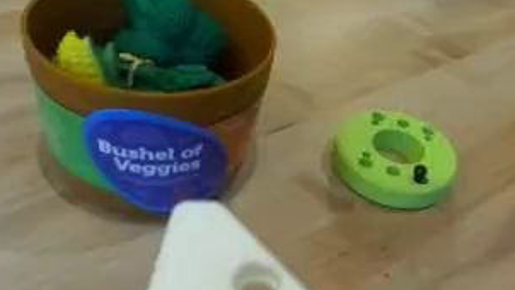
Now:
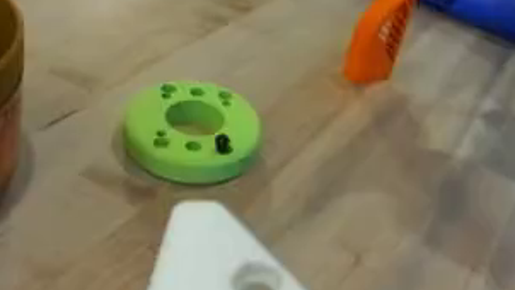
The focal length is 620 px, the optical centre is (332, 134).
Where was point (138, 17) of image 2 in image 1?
[360, 50]
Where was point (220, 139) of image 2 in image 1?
[418, 169]
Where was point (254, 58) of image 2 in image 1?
[459, 102]
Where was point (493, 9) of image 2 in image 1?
out of view
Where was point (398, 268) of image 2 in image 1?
out of view
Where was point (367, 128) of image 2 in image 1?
out of view
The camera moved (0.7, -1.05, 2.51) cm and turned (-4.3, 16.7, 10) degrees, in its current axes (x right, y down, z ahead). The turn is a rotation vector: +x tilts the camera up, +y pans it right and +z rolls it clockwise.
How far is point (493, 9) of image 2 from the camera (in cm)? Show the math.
Match in image 1: out of view, so can't triangulate
Estimated depth ≈ 64.1 cm
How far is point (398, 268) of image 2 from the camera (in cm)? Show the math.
Match in image 1: out of view, so can't triangulate
Estimated depth ≈ 37.1 cm
